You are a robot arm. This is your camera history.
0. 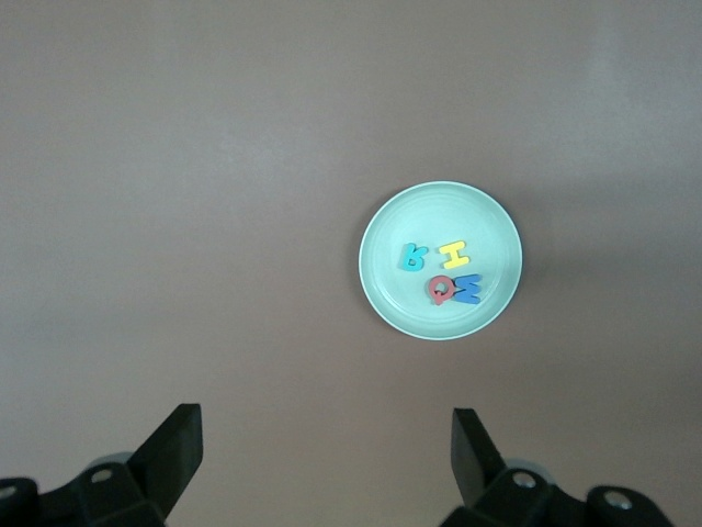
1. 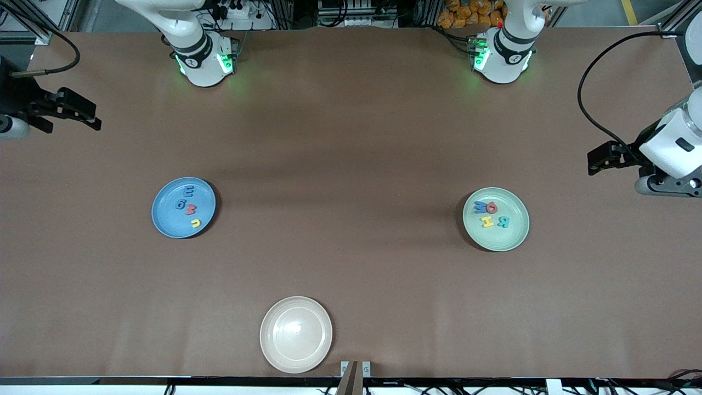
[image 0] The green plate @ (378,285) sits 55.6 centimetres from the camera.
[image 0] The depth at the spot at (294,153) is 53.7 centimetres.
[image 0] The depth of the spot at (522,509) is 9.3 centimetres.
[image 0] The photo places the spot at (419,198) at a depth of 53.0 centimetres.
